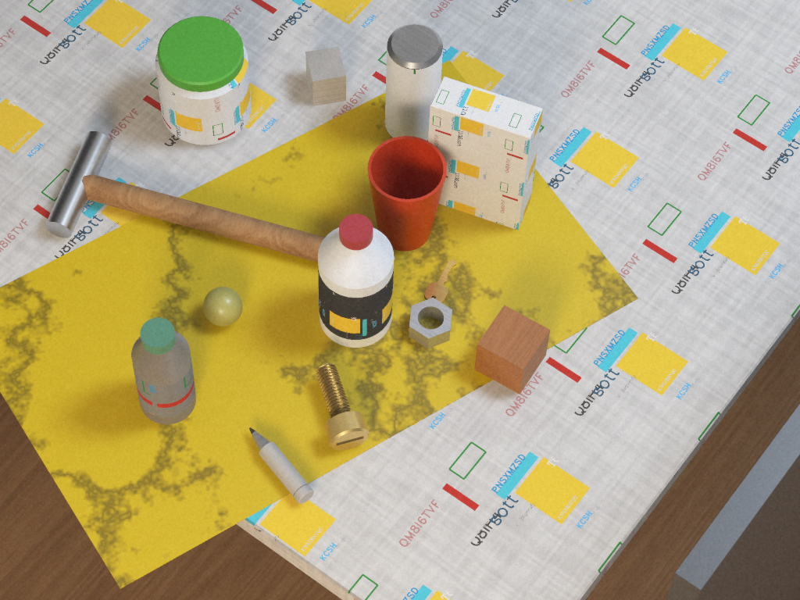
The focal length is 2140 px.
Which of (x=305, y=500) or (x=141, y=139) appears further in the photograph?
(x=141, y=139)

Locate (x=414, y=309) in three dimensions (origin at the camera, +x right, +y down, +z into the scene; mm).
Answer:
(14, 9, 2004)

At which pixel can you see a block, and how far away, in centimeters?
(326,76), 211.1 centimeters

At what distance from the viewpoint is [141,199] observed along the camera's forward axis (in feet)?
6.739

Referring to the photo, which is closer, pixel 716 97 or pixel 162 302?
pixel 162 302

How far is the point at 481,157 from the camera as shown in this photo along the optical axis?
199.2 centimetres

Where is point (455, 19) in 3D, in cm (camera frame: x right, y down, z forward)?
(5.7, -29.0, 220.3)

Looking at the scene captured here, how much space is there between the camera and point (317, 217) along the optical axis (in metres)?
2.077

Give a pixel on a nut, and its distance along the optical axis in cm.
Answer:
(433, 312), 201.4 cm

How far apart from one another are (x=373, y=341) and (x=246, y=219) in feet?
0.570

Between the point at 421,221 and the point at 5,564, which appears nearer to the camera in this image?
the point at 421,221

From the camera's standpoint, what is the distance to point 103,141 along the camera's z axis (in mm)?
2087

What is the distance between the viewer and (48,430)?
1955 mm

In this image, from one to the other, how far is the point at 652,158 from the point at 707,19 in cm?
18.7

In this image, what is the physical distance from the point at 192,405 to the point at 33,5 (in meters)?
0.503

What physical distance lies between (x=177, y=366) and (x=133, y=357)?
4.2 centimetres

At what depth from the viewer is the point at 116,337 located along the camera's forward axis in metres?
2.005

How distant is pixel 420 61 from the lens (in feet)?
6.588

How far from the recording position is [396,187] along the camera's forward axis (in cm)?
205.5
